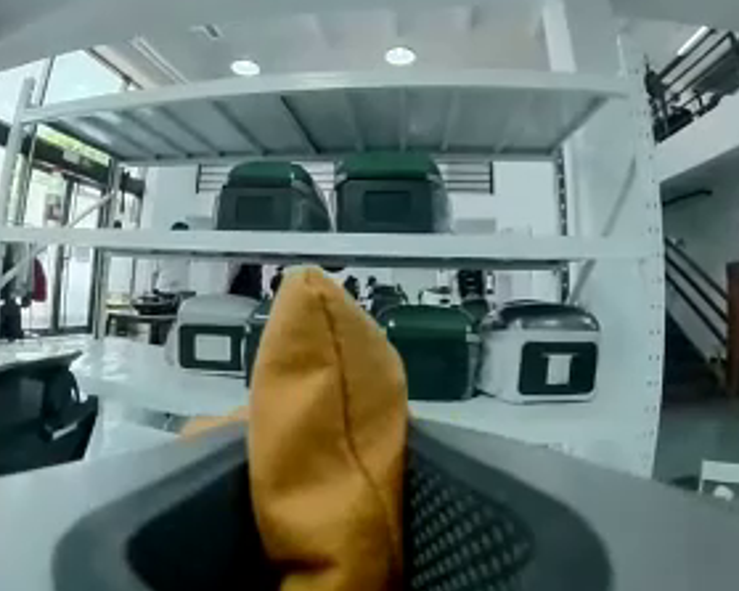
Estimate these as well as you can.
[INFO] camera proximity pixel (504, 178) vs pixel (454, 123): Pixel (454, 123).
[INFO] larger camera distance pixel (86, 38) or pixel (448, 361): Pixel (86, 38).
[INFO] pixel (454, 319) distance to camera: 1.06 m.
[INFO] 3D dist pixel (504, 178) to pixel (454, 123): 4.58 m.
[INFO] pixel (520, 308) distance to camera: 1.07 m.
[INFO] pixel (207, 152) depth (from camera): 1.51 m.
